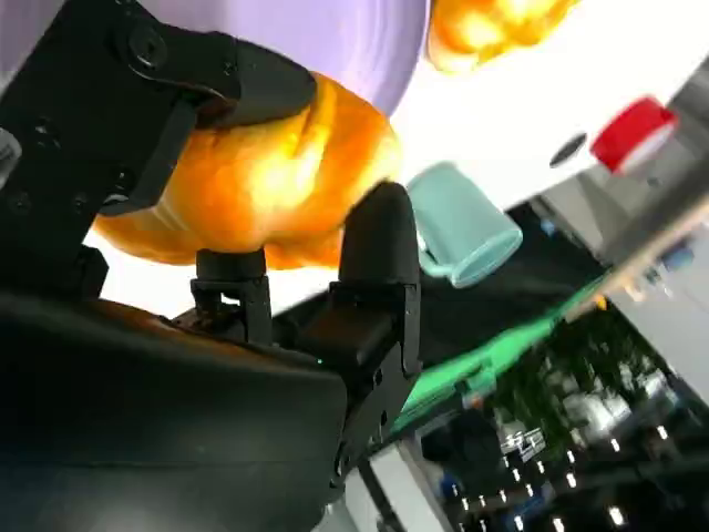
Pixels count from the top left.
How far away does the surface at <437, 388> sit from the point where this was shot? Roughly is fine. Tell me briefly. Seen from the camera, the surface at <437, 388> lies at a depth of 1.0 m.
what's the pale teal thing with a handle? a mug
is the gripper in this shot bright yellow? no, it's black
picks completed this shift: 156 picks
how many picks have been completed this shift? 156 picks
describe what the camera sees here A black robotic gripper is at a shiny golden-brown bread-like item on a white table, with a purple plate, a teal mug and a red and white object nearby, and a blurry room with lights behind.
